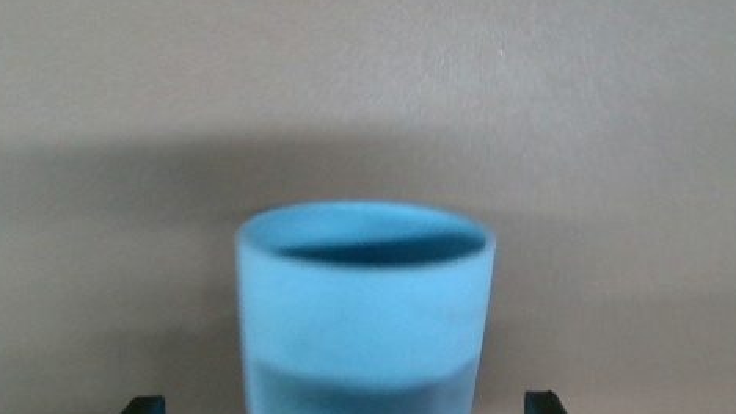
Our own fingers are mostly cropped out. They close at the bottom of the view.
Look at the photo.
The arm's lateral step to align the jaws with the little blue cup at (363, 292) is 5 mm to the right.
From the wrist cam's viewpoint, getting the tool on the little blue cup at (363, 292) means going up.
